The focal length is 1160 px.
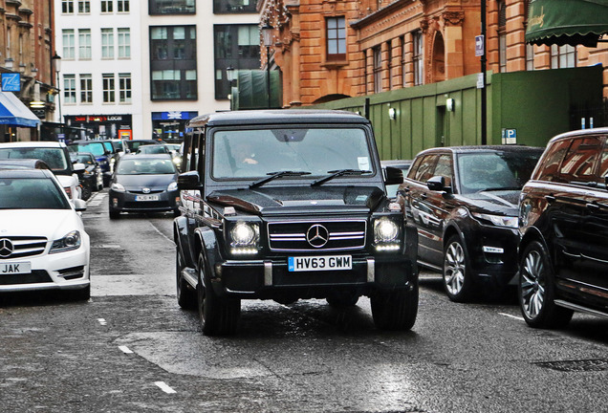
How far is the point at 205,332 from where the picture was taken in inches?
387

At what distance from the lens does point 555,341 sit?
375 inches

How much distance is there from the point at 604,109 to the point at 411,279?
16458 millimetres

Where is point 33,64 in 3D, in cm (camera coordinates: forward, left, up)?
(6512, 1521, 799)

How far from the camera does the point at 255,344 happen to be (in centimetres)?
938

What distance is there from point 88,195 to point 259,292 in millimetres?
31068

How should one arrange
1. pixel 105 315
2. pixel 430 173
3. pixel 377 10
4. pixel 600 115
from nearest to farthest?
pixel 105 315 → pixel 430 173 → pixel 600 115 → pixel 377 10

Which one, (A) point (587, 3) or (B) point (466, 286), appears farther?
(A) point (587, 3)

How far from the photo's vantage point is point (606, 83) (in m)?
25.0

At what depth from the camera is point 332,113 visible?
10828mm

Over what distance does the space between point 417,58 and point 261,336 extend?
113ft

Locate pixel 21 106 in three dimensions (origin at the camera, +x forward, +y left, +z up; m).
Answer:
(50.97, 12.45, 4.40)

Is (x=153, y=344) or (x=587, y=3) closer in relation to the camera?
(x=153, y=344)

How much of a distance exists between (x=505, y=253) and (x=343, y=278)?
128 inches

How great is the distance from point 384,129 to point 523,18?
31.3ft

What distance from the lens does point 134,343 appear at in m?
9.53

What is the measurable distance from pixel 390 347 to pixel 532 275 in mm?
1941

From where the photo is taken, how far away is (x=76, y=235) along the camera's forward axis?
41.2 feet

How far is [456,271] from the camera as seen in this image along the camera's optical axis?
12.5 meters

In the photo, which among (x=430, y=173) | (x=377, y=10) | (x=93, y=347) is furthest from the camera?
(x=377, y=10)

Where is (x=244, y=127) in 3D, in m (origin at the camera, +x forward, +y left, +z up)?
(10.57, 0.55, 0.72)

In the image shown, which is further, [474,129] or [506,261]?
[474,129]

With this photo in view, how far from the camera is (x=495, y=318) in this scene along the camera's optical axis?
11.0 metres
